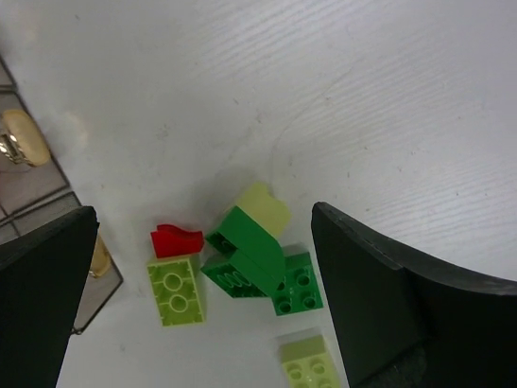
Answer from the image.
Input: Taking horizontal pixel position as a number rising toward the right, does the green brick seen at (173, 273) score lower than the lime brick seen at (307, 364)?
Output: yes
Input: If the wrist rolled 180 degrees so the camera is upside down, would the green brick seen at (173, 273) show up to the right or left of the lime brick seen at (307, 364)?
Output: right
